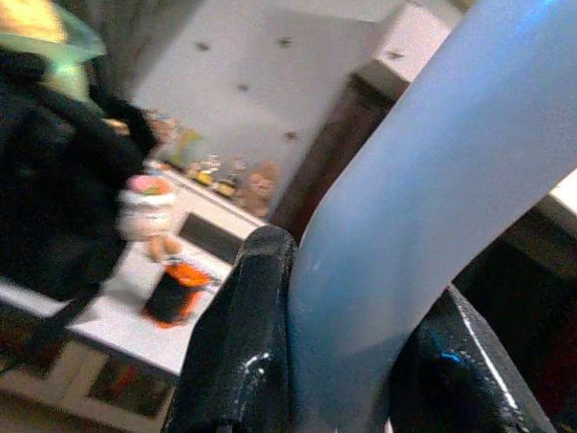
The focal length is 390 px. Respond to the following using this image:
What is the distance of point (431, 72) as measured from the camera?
61 millimetres

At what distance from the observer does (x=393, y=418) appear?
0.068m

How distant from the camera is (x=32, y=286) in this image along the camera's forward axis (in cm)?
49.9

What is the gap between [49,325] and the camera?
0.466 metres

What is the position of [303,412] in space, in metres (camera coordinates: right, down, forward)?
(0.003, 0.034, 0.068)

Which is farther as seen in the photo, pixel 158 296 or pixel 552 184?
pixel 158 296

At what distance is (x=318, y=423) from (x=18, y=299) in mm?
535

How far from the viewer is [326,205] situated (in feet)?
0.209

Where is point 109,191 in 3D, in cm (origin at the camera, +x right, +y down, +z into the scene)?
(-23.9, -3.3, 51.8)

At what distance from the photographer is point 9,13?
1.329 ft

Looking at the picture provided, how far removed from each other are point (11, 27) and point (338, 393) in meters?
0.507

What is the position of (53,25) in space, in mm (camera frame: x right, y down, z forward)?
(-271, -220, 443)

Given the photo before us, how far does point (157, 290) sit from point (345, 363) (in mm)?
602

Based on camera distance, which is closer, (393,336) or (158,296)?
(393,336)

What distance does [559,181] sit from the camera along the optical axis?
6.0 centimetres

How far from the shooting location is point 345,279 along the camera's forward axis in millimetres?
59

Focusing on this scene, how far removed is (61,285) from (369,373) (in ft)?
1.790

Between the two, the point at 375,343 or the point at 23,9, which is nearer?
the point at 375,343

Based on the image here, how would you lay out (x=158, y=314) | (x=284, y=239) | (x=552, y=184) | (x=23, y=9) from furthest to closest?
(x=158, y=314), (x=23, y=9), (x=284, y=239), (x=552, y=184)

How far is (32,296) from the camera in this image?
498mm

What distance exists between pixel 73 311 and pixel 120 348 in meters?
0.077

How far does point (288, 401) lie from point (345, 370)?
0.41 inches

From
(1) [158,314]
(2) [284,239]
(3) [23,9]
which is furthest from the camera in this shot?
(1) [158,314]
